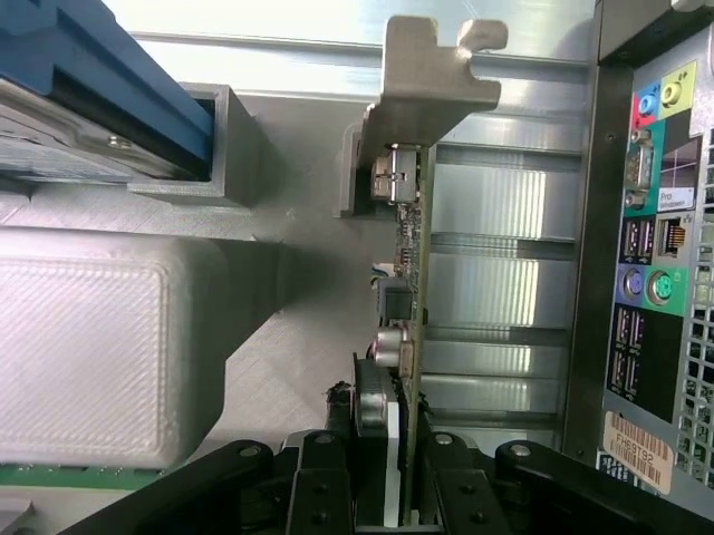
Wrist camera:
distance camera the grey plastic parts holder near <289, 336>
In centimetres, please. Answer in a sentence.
The depth of the grey plastic parts holder near <289, 336> is 19.3 cm.
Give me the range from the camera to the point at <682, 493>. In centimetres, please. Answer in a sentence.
The range from the camera to the point at <682, 493> is 14.3 cm.
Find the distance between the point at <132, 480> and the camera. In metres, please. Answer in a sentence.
The distance from the camera to the point at <132, 480> is 0.172 m.
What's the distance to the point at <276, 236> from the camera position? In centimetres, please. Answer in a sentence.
The depth of the point at <276, 236> is 18.9 cm.
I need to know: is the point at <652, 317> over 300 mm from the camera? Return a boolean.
False
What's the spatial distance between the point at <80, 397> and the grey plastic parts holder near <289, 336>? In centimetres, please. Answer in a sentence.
The vector from the point at <80, 397> to the grey plastic parts holder near <289, 336> has a length of 14.3 cm.
